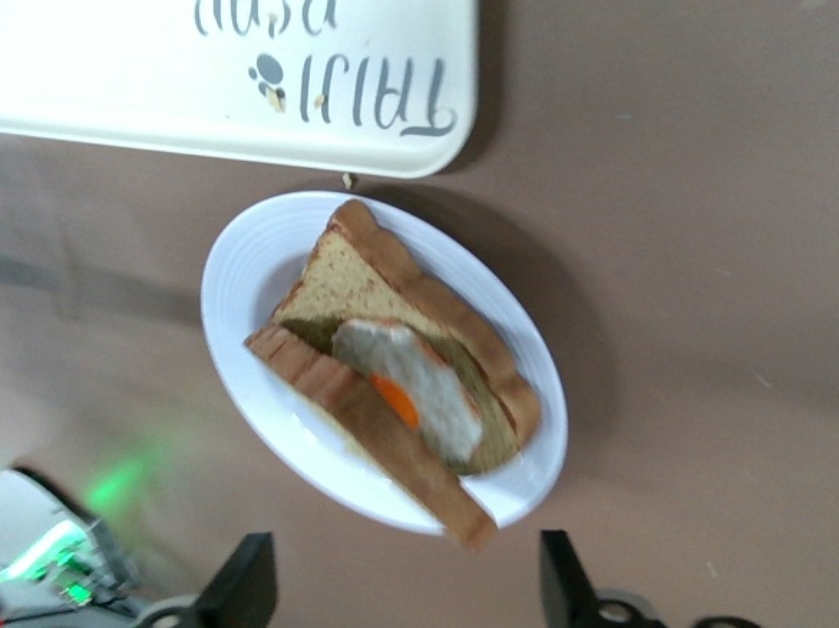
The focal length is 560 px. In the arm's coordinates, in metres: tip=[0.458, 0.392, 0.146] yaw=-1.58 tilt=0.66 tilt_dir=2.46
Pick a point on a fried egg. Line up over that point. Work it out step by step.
Fried egg: at (406, 380)
Where the gripper would land: (526, 350)
Gap right in the image ≈ -0.049 m
Gap up in the image ≈ -0.016 m
Image right, in the arm's axes = (cos(yaw), sin(yaw)) = (cos(-1.58), sin(-1.58)) = (-0.009, -1.000)
Image up, in the arm's axes = (-sin(yaw), cos(yaw)) = (1.000, -0.009)
Move = gap right * image right + gap up * image up = -0.049 * (-0.009, -1.000) + (-0.016) * (1.000, -0.009) = (-0.016, 0.049) m
Target = tip + move = (0.458, 0.392) + (-0.016, 0.049) = (0.442, 0.441) m
Length of the move = sqrt((-0.016)^2 + 0.049^2) = 0.052 m
Lined up to begin with (within 0.02 m)? 0.052 >= 0.02, so no
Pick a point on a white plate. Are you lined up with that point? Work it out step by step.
White plate: at (256, 278)
Where the gripper would land: (526, 350)
Gap right in the image ≈ -0.153 m
Gap up in the image ≈ 0.002 m
Image right, in the arm's axes = (cos(yaw), sin(yaw)) = (cos(-1.58), sin(-1.58)) = (-0.009, -1.000)
Image up, in the arm's axes = (-sin(yaw), cos(yaw)) = (1.000, -0.009)
Move = gap right * image right + gap up * image up = -0.153 * (-0.009, -1.000) + 0.002 * (1.000, -0.009) = (0.003, 0.153) m
Target = tip + move = (0.458, 0.392) + (0.003, 0.153) = (0.461, 0.545) m
Length of the move = sqrt(0.003^2 + 0.153^2) = 0.153 m
Lined up (within 0.02 m)? 0.153 >= 0.02, so no
